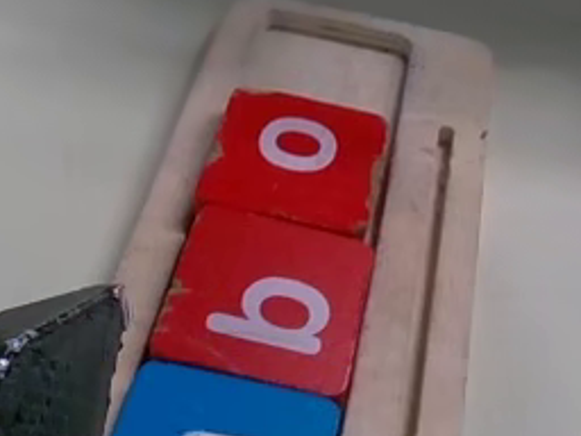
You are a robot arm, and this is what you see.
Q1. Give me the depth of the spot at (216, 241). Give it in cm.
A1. 14.3

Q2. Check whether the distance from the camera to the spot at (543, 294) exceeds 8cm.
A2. Yes

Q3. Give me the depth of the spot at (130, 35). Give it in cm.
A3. 20.1

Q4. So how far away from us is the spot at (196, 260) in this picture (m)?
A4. 0.140

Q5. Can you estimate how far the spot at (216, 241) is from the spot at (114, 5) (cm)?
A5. 8.7

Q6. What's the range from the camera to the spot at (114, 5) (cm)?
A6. 20.7

